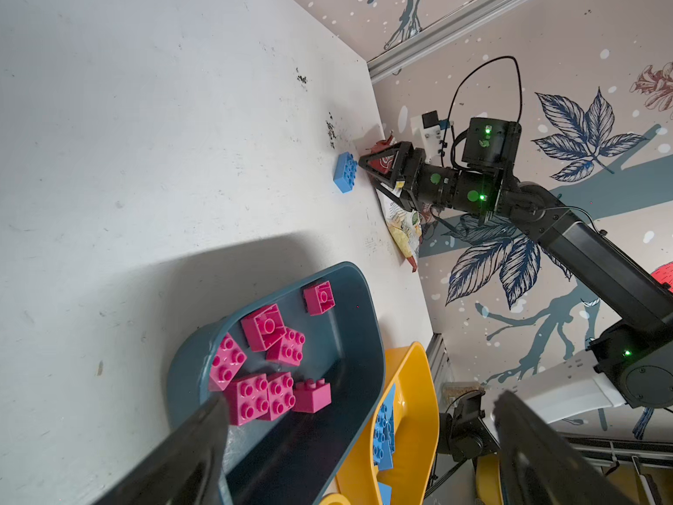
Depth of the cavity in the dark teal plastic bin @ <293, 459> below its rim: 0.06 m
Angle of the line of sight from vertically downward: 57 deg
